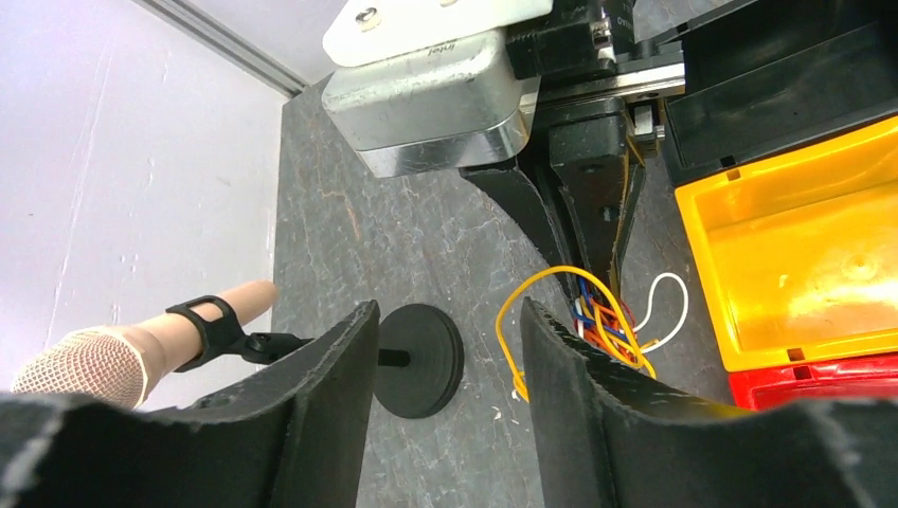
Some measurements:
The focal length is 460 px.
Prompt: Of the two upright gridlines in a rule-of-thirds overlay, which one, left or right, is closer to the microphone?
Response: left

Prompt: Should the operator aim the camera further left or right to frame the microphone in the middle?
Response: left

